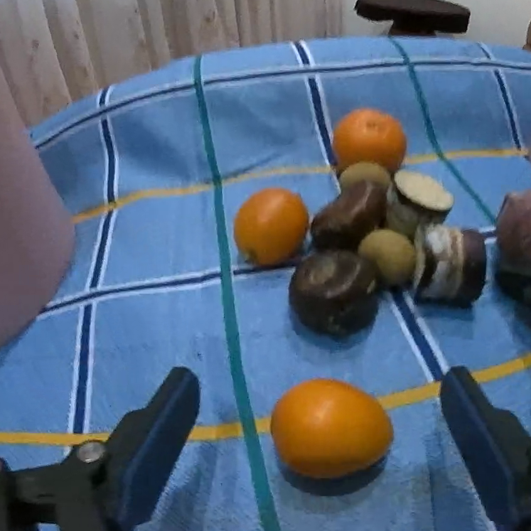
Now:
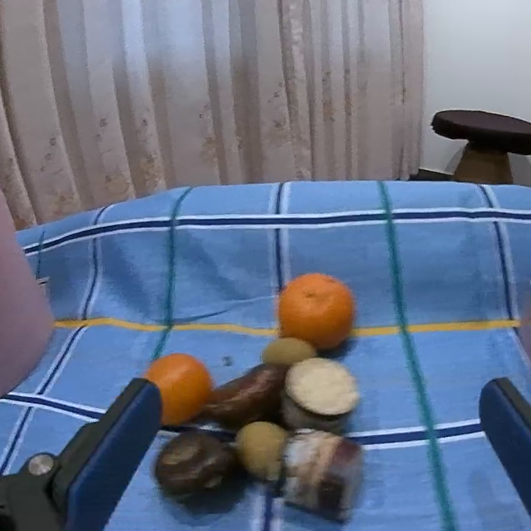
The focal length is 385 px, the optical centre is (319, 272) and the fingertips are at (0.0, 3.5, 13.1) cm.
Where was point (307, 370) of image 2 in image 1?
[406, 177]
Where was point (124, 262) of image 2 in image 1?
[148, 133]
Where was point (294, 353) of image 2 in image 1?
[374, 173]
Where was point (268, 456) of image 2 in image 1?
[404, 254]
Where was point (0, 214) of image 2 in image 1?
[6, 104]
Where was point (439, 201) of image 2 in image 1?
[445, 52]
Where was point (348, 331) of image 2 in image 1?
[403, 156]
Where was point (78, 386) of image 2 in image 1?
[137, 265]
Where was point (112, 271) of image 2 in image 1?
[133, 147]
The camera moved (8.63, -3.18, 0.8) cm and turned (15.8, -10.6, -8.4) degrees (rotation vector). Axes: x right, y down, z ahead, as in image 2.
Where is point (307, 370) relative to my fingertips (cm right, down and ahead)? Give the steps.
Same point in image 1: (406, 177)
Lens distortion: small
Corrected for the turn = (406, 177) rotated by (-15.8, 10.6, 8.4) degrees = (488, 302)
Shift in x = 488 − 307 = 181 px
Pixels from centre = 488 − 319 = 169 px
Depth = (focal length × move right − pixels from centre × move ahead) ÷ shift = (385 × 8.63 − 169 × 0.8) ÷ 181 = (3322.55 − 135.2) ÷ 181 = 3187.35 ÷ 181 = 17.6 cm
Right of the camera = (x − centre x) × depth ÷ focal length = (307 − 319) × 17.6 ÷ 385 = -0.5 cm
Down from the camera = (y − centre y) × depth ÷ focal length = (370 − 272) × 17.6 ÷ 385 = 4.5 cm
From the fingertips = (right, down, depth) − fingertips = (-0.5, 4.5, 17.6) − (0.0, 3.5, 13.1) = (-0.5, 1.0, 4.5) cm
Between the fingers? no
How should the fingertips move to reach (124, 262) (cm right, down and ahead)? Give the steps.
Same point in image 1: (148, 133)
Lens distortion: large, but it has little effect on this depth
Corrected for the turn = (148, 133) rotated by (-15.8, 10.6, 8.4) degrees = (247, 233)
Shift in x = 247 − 124 = 123 px
Pixels from centre = 247 − 319 = -72 px
Depth = (focal length × move right − pixels from centre × move ahead) ÷ shift = (385 × 8.63 − (-72) × 0.8) ÷ 123 = (3322.55 − (-57.6)) ÷ 123 = 3380.15 ÷ 123 = 27.5 cm
Right of the camera ≈ -15.3 cm
Down from the camera ≈ -0.8 cm
From the fingertips = (right, down, depth) − fingertips = (-15.3, -0.8, 27.5) − (0.0, 3.5, 13.1) = (-15.3, -4.3, 14.4) cm
Between the fingers? no
